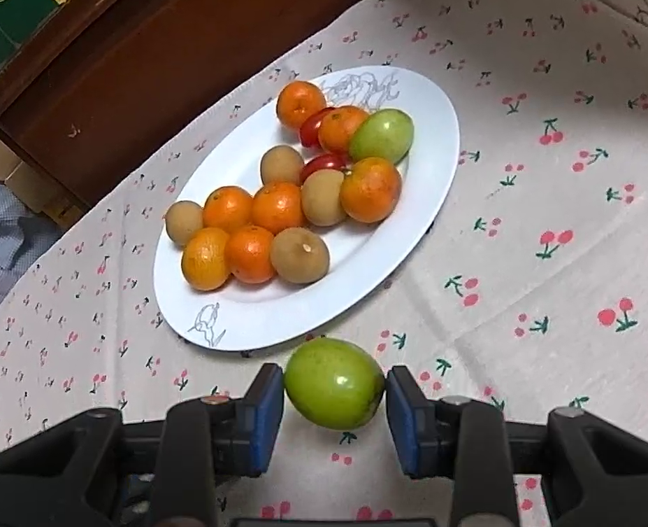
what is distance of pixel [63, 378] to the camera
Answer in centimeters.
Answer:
34.7 cm.
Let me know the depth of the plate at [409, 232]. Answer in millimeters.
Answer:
228 mm.
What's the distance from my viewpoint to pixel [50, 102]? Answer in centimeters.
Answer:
42.8 cm.
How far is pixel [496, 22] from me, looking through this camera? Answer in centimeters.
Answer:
29.7 cm.
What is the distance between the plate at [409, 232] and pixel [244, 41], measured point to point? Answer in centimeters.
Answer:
29.0 cm.
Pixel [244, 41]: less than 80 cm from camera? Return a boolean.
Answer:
True
